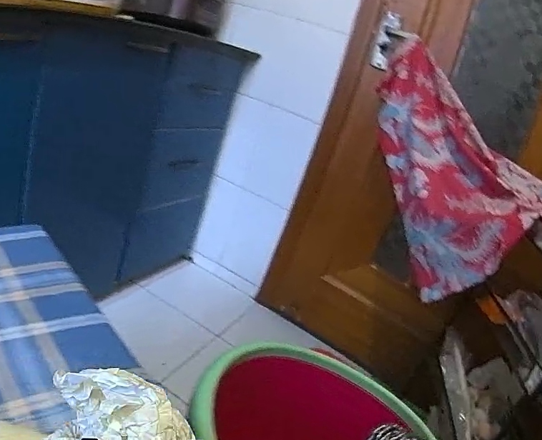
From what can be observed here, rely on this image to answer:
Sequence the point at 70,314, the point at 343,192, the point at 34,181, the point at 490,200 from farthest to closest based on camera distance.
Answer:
the point at 343,192 > the point at 490,200 > the point at 34,181 > the point at 70,314

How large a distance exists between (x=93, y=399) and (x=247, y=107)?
135.9 cm

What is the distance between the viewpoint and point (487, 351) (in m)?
1.015

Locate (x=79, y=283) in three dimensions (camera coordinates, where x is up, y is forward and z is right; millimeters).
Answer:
(-53, 362, -169)

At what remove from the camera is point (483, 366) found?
39.95 inches

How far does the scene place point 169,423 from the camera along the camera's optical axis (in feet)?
0.366

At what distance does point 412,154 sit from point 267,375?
2.657 ft

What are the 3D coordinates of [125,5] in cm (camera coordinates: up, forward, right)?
(68.0, 119.1, -37.9)

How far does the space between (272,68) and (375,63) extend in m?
0.328

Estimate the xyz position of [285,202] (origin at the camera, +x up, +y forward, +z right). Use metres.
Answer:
(0.057, 1.432, 0.048)

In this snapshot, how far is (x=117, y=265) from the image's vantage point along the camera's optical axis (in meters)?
1.194

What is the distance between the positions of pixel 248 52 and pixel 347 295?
80.3cm

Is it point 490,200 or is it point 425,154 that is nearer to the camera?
point 490,200

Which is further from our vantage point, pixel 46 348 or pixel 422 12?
pixel 422 12

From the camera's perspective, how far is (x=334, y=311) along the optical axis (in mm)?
1406

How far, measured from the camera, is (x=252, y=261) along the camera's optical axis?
1518 millimetres

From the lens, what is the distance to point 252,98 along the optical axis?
139.2 cm

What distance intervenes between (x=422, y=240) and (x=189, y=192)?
740 millimetres

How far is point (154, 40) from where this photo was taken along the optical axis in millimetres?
939

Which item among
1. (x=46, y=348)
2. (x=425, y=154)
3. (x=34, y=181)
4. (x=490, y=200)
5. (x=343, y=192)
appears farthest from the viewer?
(x=343, y=192)

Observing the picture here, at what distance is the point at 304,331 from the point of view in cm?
145.9

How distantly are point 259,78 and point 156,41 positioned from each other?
0.478m

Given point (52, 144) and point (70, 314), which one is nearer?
point (70, 314)
